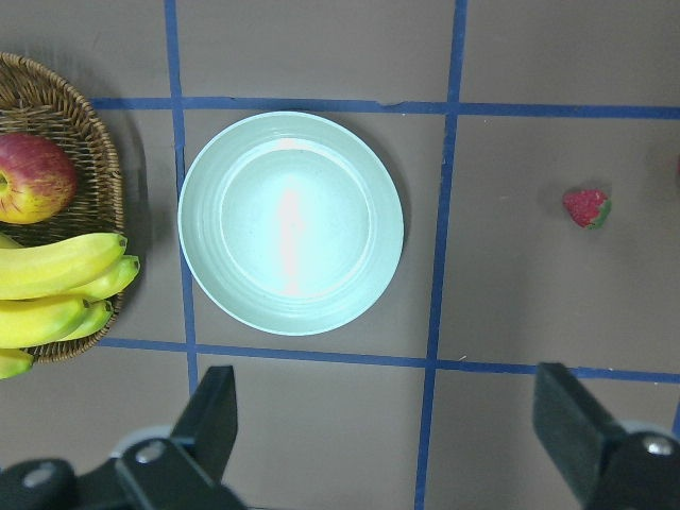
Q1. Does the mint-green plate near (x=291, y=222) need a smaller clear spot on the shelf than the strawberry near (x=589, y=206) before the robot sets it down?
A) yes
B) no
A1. B

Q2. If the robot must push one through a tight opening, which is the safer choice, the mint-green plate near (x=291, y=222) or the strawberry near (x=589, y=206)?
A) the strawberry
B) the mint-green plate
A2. A

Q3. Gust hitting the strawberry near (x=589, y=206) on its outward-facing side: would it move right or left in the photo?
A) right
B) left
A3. B

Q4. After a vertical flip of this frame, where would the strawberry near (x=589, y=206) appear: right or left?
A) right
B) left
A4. A

